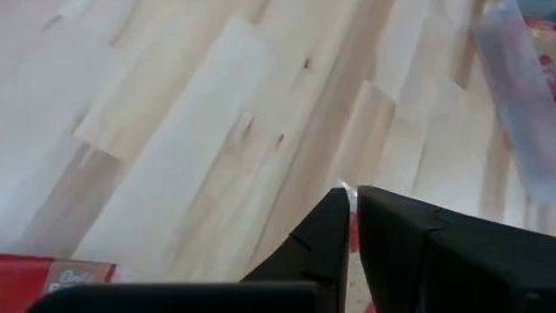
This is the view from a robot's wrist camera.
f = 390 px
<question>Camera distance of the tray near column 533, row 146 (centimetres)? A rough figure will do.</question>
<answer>~44 centimetres</answer>
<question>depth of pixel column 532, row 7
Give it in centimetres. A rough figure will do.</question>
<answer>~47 centimetres</answer>
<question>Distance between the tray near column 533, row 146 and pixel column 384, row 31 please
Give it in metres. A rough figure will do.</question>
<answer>~0.23 metres</answer>
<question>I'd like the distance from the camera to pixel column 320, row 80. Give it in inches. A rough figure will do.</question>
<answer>~14 inches</answer>
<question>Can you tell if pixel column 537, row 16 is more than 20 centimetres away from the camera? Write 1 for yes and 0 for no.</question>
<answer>1</answer>
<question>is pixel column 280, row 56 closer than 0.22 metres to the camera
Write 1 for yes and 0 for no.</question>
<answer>0</answer>
